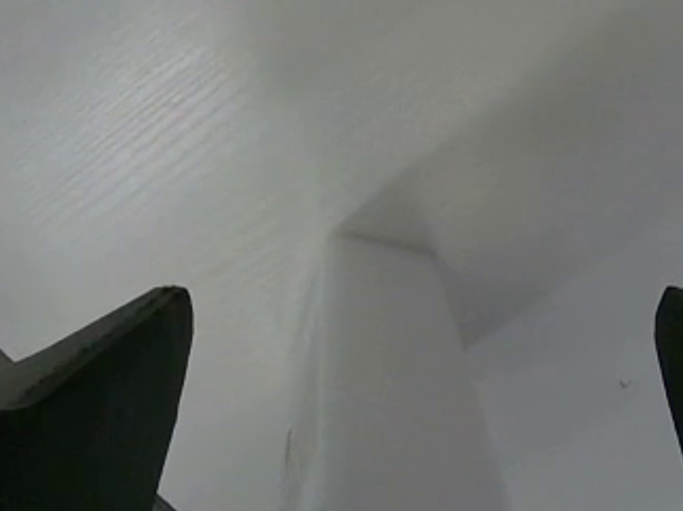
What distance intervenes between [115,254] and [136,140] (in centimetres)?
4.6

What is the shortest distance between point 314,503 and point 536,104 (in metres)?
0.170

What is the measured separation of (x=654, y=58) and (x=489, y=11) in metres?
0.064

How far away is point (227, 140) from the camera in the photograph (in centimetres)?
29.9

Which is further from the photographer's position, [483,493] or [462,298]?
[462,298]

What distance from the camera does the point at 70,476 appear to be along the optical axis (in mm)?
107

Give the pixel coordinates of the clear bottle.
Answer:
[390,463]

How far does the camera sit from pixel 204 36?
0.283 meters

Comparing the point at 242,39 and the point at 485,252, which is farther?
the point at 485,252

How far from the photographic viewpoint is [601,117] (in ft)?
0.976

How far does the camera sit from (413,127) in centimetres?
29.8

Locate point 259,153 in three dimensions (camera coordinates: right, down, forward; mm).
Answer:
(-29, -37, 302)

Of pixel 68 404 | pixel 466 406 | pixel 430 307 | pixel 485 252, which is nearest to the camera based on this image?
pixel 68 404

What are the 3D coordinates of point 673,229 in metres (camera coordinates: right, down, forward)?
(0.132, -0.010, 0.318)

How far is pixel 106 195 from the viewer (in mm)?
308

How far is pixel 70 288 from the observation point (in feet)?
1.063

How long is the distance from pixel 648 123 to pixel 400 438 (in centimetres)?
16.7

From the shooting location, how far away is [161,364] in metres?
0.140
